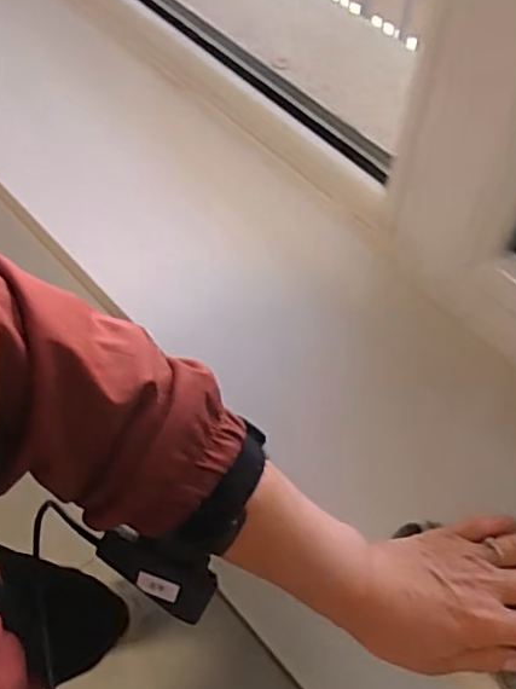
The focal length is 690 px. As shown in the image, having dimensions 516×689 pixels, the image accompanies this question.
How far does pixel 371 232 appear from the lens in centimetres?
54.4

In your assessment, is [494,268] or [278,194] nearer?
[494,268]

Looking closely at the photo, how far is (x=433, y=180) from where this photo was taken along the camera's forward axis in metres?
0.50

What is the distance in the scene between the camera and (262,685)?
1097 millimetres

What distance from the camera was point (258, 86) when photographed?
0.59 m

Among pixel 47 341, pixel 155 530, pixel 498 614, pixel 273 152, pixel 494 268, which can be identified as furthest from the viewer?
pixel 273 152

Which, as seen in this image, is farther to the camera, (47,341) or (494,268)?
(494,268)

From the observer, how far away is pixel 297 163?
0.57 metres

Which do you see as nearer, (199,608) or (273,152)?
(199,608)

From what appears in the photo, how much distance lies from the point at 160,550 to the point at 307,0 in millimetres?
588

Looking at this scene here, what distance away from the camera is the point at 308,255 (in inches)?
23.08

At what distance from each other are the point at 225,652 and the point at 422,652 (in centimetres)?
84.8

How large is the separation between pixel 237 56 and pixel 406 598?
46.1 cm

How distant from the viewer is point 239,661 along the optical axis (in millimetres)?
1111

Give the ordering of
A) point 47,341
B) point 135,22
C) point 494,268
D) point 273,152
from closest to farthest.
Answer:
point 47,341
point 494,268
point 273,152
point 135,22

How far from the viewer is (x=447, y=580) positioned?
1.228ft

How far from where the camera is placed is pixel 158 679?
3.567 feet

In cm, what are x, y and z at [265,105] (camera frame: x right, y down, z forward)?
(0.4, -18.9, 58.1)

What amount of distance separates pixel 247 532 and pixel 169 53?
464mm

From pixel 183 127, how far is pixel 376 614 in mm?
461

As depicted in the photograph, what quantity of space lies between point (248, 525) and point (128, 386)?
0.10m

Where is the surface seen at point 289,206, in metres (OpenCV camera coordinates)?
(0.025, -0.111, 0.587)

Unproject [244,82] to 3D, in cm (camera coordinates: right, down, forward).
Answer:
(-1.3, -21.2, 59.4)
